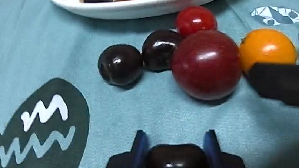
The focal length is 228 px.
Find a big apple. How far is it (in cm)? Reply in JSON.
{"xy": [206, 64], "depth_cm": 12.2}
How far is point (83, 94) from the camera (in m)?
0.153
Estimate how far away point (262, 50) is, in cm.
13.1
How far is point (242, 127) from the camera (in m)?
0.128
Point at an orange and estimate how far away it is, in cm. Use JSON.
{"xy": [267, 50], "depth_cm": 13.0}
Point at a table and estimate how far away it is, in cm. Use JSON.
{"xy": [27, 50], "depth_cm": 19.1}
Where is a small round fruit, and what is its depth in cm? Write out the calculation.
Location: (195, 20)
Edge pixels: (175, 25), (213, 15)
Size in the image = sqrt((213 - 175)**2 + (25 - 15)**2) = 39 px
Real size ~ 2.9 cm
Distance from the camera = focal length * real size / size in the image = 228 * 2.9 / 39 = 17.0 cm
